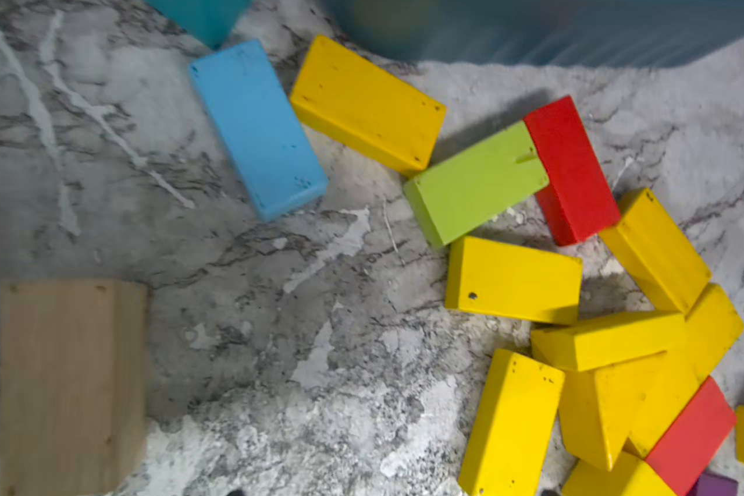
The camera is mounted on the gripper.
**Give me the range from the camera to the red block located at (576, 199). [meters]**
0.176 m

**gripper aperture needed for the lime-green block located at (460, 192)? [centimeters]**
2.8 cm

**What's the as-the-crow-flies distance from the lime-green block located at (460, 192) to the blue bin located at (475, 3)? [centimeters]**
6.1 cm

